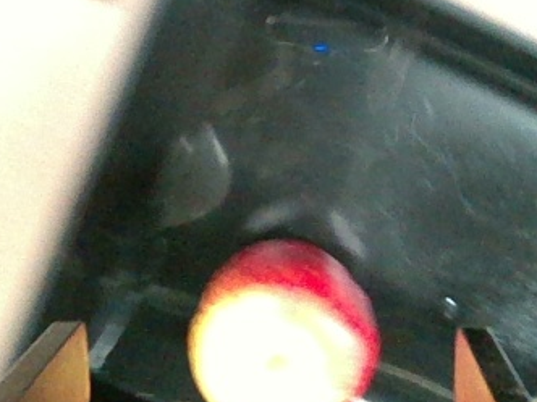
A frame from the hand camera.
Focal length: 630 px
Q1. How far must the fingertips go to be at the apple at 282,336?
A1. 65 mm

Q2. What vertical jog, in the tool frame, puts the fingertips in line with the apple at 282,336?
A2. down 21 mm

